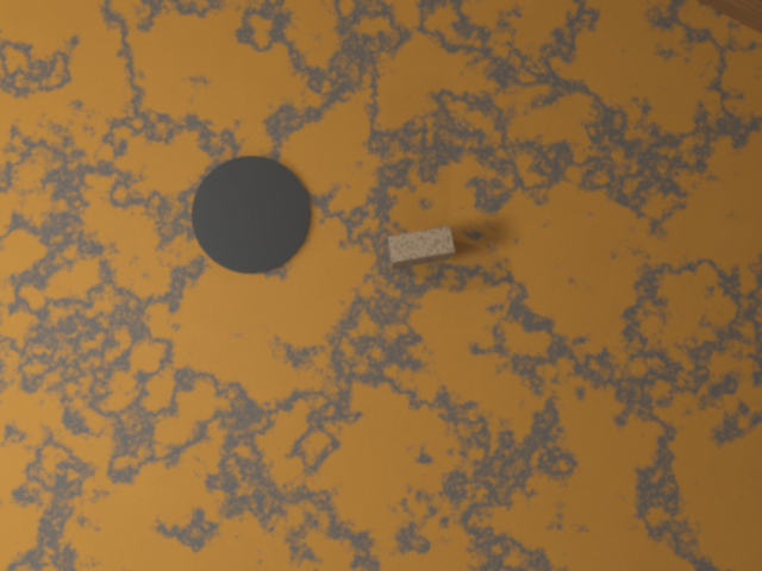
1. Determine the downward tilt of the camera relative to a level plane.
around 86°
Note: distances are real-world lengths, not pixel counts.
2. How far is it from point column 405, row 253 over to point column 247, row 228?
around 151 mm
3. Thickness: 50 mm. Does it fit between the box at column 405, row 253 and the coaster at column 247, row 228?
yes
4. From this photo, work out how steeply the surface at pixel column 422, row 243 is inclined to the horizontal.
around 0°
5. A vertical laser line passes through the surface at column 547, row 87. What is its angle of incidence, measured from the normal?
around 0°
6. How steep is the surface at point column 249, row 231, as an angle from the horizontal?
around 0°
